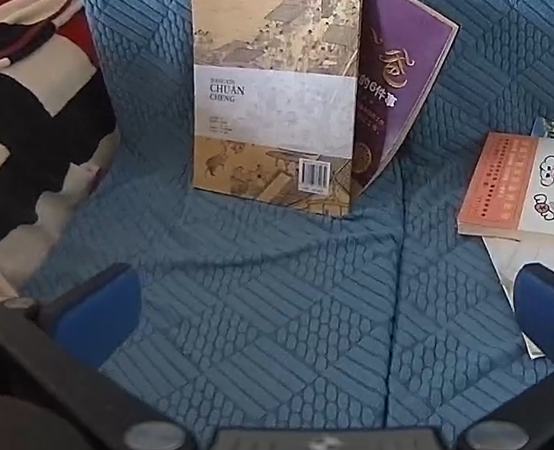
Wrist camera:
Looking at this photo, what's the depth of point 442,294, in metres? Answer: 0.478 m
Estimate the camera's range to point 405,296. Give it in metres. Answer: 0.485 m
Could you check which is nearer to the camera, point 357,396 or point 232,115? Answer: point 357,396
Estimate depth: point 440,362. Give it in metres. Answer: 0.428 m
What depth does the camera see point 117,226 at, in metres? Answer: 0.628 m
